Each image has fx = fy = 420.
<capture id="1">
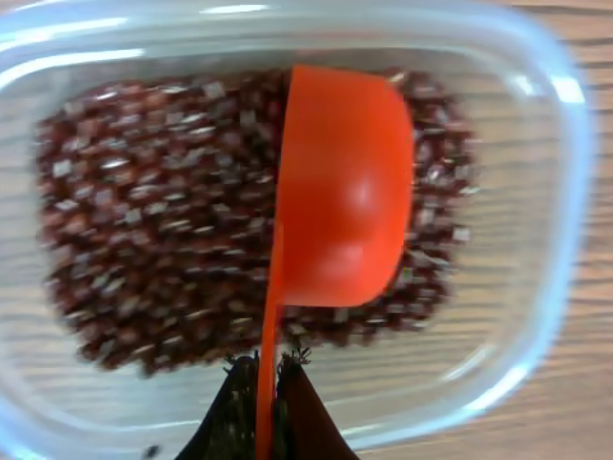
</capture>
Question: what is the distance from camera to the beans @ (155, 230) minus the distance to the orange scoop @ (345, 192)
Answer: About 2.6 cm.

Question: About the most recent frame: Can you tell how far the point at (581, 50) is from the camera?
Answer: That's 17.7 cm.

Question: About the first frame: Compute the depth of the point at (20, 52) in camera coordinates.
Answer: About 13.2 cm.

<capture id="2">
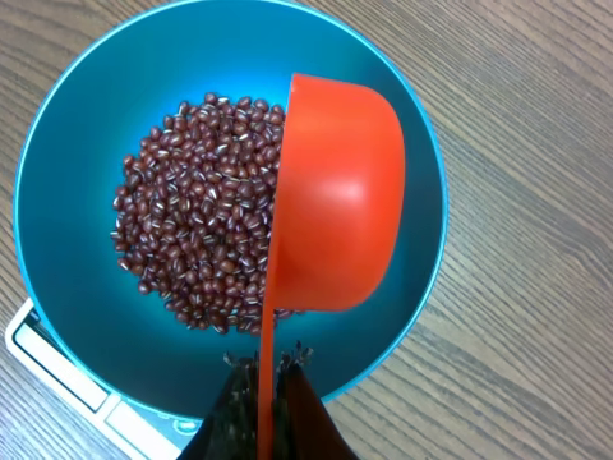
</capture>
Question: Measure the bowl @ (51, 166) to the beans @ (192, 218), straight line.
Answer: Estimated: 6.4 cm.

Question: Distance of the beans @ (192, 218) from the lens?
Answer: It's 19.9 cm away.

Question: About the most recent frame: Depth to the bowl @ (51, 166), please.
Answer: Estimated at 16.4 cm.

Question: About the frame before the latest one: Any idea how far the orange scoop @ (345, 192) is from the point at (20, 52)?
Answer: My estimate is 12.1 cm.

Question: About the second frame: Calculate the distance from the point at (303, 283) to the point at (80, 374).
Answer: Close to 19.7 cm.

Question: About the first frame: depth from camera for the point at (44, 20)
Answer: 13.1 cm from the camera.

